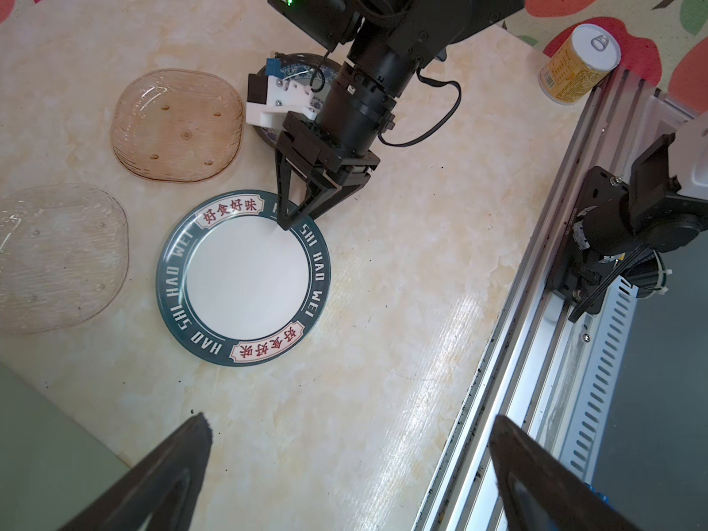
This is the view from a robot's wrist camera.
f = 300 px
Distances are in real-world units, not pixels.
[INFO] d(pixel (78,278), pixel (674,285)): 73.6 centimetres
[INFO] viewer distance to pixel (372,313): 34.6 centimetres
[INFO] point-to-point distance pixel (372,313)–pixel (372,500): 17.4 centimetres
[INFO] distance from pixel (136,345) to pixel (323,234): 22.5 centimetres
[INFO] farther item, pixel (674,285) vs pixel (78,278): pixel (674,285)
[INFO] pixel (230,376) z distance from camera: 30.9 centimetres
[INFO] pixel (136,345) camera distance: 30.3 centimetres
